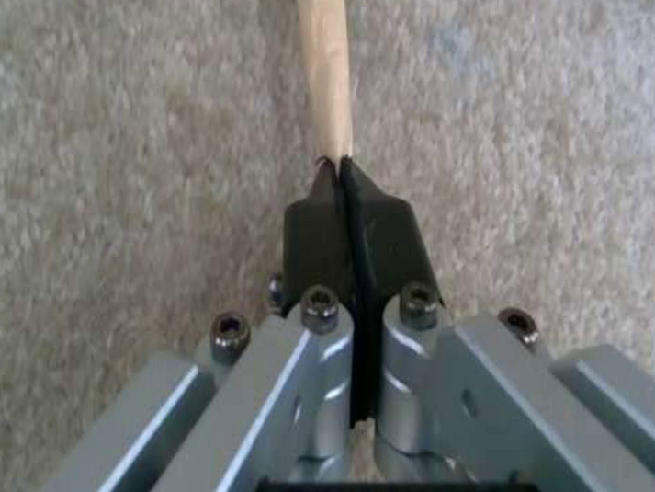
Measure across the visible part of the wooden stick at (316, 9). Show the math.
Real size ~ 1.7 cm
Opposite edges: (297, 11), (346, 7)
Size in the image = sqrt((346 - 297)**2 + (11 - 7)**2) = 49 px
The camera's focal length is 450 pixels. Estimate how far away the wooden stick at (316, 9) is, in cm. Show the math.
Distance = focal length * real size / size in the image = 450 * 1.7 / 49 = 15.6 cm
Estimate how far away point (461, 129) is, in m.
0.18
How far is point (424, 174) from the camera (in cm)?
16.7
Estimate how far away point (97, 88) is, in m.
0.14
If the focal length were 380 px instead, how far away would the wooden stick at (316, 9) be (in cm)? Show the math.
Distance = focal length * real size / size in the image = 380 * 1.7 / 49 = 13.2 cm
